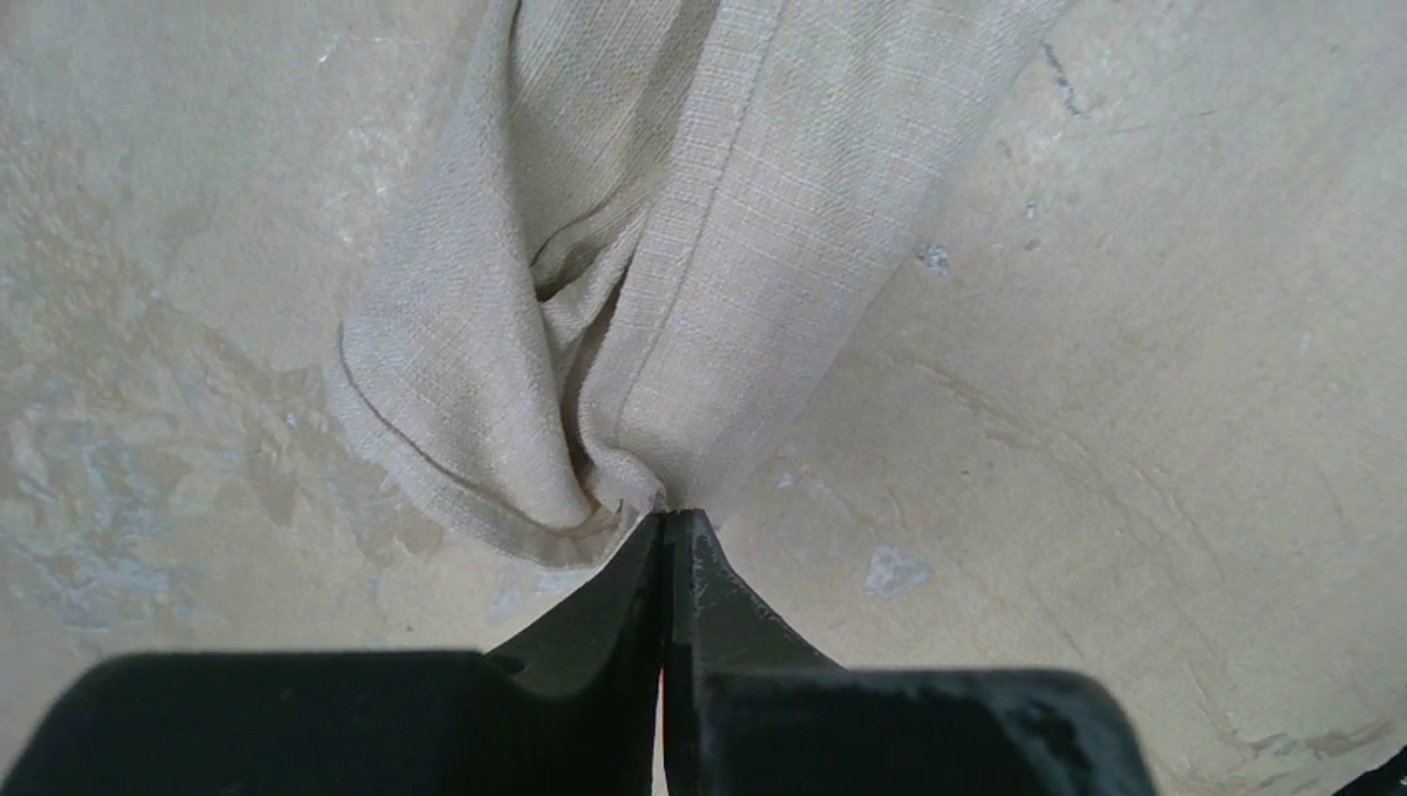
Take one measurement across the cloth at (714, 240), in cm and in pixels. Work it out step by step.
True size ≈ 8.6 cm
Endpoints: (460, 93), (855, 321)
Size in the image = sqrt((855 - 460)^2 + (321 - 93)^2) = 456 px
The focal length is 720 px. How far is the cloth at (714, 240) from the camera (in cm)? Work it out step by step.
Depth = focal length * true size / size in the image = 720 * 8.6 / 456 = 13.6 cm
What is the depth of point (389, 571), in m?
0.192
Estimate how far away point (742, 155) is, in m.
0.127
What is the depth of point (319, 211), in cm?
15.3
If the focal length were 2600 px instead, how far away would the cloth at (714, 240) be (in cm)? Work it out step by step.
Depth = focal length * true size / size in the image = 2600 * 8.6 / 456 = 49.0 cm
